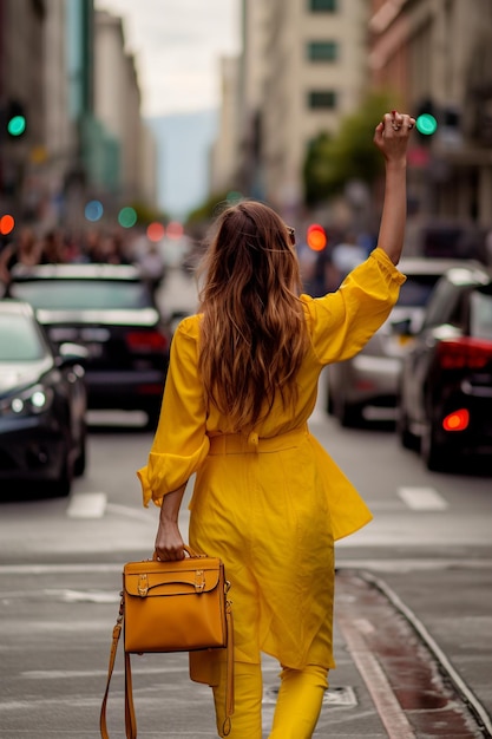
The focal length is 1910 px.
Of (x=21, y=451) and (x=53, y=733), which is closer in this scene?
(x=53, y=733)

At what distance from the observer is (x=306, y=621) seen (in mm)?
4895

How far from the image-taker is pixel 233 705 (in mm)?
4711

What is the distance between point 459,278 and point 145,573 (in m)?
11.4

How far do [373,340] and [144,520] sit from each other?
24.5 ft

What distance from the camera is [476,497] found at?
13.6m

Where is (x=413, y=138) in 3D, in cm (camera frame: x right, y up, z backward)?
(661, 910, -7550)

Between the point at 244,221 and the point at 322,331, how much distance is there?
0.34m

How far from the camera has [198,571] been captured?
470cm

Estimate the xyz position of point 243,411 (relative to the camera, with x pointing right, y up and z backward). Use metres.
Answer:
(-0.01, -0.11, -4.84)

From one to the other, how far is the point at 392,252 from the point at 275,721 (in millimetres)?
1249

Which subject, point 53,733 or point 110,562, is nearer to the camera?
point 53,733

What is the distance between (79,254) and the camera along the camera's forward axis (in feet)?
156

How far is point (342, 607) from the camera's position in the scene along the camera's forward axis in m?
8.78

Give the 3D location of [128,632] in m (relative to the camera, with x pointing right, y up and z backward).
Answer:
(-0.29, -0.64, -4.68)

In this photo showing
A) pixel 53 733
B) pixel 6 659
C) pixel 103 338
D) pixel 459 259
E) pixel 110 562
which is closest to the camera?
pixel 53 733

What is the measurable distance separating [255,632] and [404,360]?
41.9 ft

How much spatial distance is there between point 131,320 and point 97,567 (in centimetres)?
878

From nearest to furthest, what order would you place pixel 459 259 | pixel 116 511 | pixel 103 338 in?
1. pixel 116 511
2. pixel 103 338
3. pixel 459 259

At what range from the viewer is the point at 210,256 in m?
4.89

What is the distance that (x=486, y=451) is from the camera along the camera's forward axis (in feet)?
56.5

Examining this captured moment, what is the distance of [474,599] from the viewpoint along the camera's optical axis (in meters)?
8.98
